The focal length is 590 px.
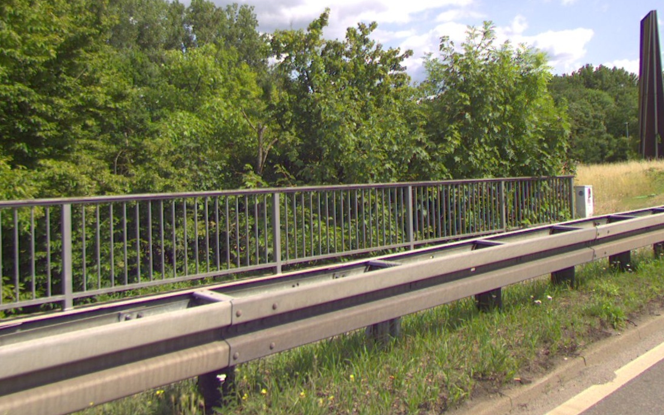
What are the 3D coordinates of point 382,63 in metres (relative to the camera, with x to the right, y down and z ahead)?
(1.27, -3.46, 14.74)

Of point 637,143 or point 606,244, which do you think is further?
point 637,143

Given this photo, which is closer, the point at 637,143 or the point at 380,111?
the point at 380,111

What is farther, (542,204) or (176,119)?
(176,119)

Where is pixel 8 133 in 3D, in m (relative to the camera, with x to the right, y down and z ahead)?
(-5.60, -1.20, 9.80)

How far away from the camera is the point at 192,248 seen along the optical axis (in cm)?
1428

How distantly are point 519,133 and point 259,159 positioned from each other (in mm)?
5596

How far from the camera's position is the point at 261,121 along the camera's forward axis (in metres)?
14.3

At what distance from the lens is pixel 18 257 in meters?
9.24

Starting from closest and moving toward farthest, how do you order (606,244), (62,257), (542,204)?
1. (606,244)
2. (62,257)
3. (542,204)

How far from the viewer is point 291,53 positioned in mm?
14702

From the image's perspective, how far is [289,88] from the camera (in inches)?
616

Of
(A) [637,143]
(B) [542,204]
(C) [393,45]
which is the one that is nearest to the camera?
(B) [542,204]

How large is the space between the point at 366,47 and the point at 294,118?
2.43 metres

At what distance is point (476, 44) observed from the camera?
11287mm

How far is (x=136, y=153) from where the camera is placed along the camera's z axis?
14320mm

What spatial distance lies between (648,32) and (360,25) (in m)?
40.2

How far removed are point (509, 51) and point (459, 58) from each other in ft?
3.01

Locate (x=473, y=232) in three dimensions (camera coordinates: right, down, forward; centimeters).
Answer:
(223, 36, 971)

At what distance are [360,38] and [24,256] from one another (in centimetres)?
1011

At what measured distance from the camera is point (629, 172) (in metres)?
31.7

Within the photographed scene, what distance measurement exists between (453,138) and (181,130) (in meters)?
6.22

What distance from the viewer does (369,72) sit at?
14532mm
